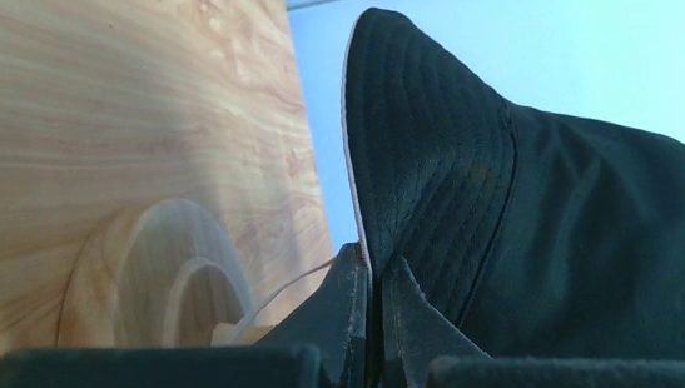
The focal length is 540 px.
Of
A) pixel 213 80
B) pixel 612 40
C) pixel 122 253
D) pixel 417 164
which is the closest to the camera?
pixel 417 164

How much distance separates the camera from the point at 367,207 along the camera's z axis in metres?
0.140

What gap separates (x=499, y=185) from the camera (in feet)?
0.583

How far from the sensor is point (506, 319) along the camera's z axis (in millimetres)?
168

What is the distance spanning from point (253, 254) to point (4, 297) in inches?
9.87

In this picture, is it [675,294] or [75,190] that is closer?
[675,294]

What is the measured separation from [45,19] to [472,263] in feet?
0.616

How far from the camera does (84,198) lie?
22.1cm

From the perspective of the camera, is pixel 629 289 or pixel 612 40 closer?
pixel 629 289

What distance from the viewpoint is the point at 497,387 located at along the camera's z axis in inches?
1.30

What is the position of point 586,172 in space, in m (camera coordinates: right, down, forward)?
(0.091, -0.008, 0.196)

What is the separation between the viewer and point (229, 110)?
1.411 ft

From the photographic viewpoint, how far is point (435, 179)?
164 mm

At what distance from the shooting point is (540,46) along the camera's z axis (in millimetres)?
813

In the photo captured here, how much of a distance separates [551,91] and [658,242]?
2.247 feet

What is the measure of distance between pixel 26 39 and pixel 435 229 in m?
0.165

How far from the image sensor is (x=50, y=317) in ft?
0.620

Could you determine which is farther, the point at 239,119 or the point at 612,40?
the point at 612,40

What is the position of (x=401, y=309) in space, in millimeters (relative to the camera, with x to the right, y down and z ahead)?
(11, 21, 98)

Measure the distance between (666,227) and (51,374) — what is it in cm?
20.9

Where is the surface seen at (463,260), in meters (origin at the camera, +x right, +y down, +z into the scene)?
(0.038, 0.021, 0.165)

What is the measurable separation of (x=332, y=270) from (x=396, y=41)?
0.272 feet

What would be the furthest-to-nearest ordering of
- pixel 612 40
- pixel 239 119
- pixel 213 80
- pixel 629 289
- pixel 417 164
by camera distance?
pixel 612 40, pixel 239 119, pixel 213 80, pixel 629 289, pixel 417 164
